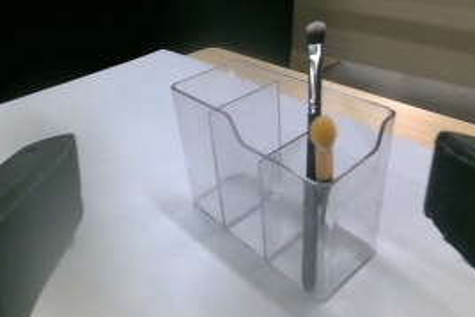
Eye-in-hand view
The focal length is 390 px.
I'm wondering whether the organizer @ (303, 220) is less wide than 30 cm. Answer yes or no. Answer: Yes
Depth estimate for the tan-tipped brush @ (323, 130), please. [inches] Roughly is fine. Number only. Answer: 5
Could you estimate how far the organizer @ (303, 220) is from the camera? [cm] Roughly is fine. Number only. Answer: 19
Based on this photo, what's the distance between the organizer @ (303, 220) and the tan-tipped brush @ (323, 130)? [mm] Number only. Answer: 75
